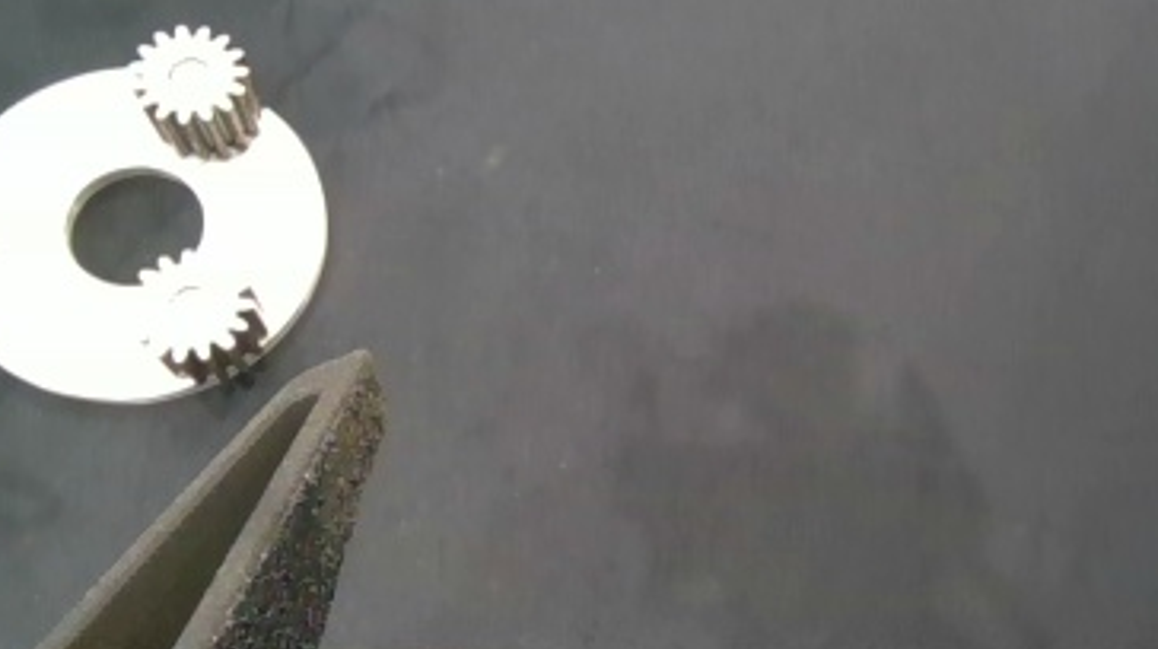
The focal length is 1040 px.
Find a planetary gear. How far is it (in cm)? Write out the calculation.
Pixel: (208, 332)
Edges: (151, 331), (255, 301)
Size in the image = sqrt((255 - 151)**2 + (331 - 301)**2) = 108 px
Real size ~ 3.6 cm
Distance from the camera = focal length * real size / size in the image = 1040 * 3.6 / 108 = 34.7 cm
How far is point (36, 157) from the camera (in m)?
0.389
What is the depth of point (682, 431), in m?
0.403
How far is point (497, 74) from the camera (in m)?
0.437
